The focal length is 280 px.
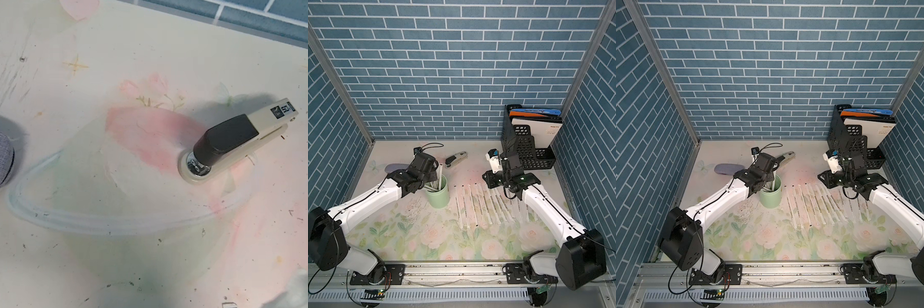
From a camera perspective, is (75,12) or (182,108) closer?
(182,108)

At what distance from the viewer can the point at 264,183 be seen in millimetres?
324

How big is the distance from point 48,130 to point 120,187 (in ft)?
0.316

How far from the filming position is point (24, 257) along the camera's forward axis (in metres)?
0.246

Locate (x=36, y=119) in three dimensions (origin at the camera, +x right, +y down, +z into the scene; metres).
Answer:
(-0.126, -0.032, 0.303)

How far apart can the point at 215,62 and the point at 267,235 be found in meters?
0.216

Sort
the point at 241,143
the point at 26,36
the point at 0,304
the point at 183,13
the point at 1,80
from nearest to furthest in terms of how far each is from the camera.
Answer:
1. the point at 0,304
2. the point at 241,143
3. the point at 1,80
4. the point at 26,36
5. the point at 183,13

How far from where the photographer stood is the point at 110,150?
1.000ft

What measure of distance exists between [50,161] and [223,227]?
191 millimetres

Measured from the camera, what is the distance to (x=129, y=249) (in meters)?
0.266

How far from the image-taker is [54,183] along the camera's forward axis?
278 millimetres

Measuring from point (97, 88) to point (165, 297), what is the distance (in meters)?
0.225

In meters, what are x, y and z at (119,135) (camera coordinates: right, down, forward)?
(-0.039, -0.017, 0.314)

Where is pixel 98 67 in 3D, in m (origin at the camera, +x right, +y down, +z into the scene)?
(-0.068, -0.095, 0.347)

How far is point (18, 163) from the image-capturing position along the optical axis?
0.280 meters

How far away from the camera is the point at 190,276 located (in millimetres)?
266

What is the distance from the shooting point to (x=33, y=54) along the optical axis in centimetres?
33.7

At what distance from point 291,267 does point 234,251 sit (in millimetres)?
63

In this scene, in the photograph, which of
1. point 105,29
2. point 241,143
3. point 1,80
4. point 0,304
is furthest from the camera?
point 105,29

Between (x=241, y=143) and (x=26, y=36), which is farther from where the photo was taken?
(x=26, y=36)

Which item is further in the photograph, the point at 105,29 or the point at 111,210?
the point at 105,29

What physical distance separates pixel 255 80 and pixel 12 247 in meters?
0.341

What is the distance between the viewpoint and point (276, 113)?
319 mm
